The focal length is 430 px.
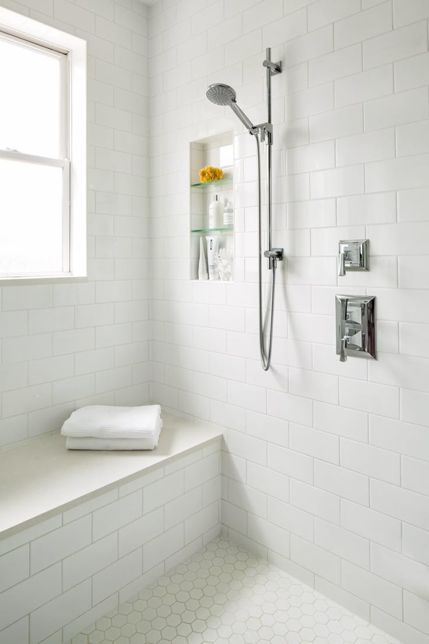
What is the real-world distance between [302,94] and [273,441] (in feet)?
4.89

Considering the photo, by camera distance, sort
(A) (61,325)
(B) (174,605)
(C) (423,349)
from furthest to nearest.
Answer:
1. (A) (61,325)
2. (B) (174,605)
3. (C) (423,349)

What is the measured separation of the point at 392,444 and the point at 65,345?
5.20 ft

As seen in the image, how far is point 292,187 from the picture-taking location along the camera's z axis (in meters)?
1.83

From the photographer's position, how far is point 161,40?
2402 mm

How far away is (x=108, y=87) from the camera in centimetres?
231

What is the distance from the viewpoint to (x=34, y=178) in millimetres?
2189

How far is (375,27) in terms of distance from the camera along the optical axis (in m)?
1.55

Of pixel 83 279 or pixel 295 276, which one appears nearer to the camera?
pixel 295 276

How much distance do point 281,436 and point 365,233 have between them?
0.94m

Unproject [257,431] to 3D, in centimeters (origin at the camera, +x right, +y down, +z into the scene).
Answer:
(20, 51, 204)

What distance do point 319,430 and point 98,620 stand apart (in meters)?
1.14

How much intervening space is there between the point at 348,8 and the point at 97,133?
131cm

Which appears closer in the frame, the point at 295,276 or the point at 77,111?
the point at 295,276

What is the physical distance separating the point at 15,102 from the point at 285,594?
2.57m

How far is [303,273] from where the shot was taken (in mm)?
1815

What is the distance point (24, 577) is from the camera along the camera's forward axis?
4.83 ft

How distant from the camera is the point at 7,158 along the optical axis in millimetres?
2072

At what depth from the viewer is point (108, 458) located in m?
1.93

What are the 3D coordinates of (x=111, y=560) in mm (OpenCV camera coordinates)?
(-413, 954, 1733)

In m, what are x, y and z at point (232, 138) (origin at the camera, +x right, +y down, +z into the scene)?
(0.09, -0.92, 2.17)

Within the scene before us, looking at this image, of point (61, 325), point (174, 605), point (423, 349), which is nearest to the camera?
point (423, 349)

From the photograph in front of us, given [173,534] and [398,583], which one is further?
[173,534]
